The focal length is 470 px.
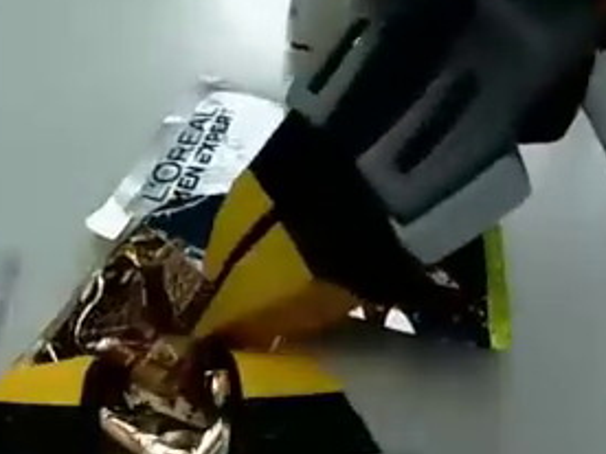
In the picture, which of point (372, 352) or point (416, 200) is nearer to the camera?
point (416, 200)

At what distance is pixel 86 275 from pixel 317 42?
144 millimetres

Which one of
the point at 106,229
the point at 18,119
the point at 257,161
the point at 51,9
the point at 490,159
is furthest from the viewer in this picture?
the point at 51,9

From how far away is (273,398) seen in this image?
0.09m

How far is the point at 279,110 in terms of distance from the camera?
0.722 feet

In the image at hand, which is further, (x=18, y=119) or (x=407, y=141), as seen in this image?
(x=18, y=119)

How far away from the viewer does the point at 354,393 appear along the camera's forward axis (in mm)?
137

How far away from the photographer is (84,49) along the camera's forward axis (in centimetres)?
24.2

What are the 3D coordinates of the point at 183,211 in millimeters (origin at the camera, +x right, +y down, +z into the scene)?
(-44, -6, 167)

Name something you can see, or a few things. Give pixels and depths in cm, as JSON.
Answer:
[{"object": "crinkled gold sachet", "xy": [154, 362], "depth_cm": 12.4}]

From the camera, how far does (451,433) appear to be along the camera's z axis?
0.13 m

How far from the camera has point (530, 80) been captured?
0.08 meters

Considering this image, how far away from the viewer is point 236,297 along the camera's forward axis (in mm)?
120

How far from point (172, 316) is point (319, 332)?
47 millimetres

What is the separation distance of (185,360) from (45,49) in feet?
0.73

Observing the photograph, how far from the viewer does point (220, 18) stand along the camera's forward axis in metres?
0.29

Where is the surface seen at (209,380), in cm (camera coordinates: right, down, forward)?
(-2.4, 4.4, 12.5)

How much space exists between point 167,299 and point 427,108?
0.09 meters
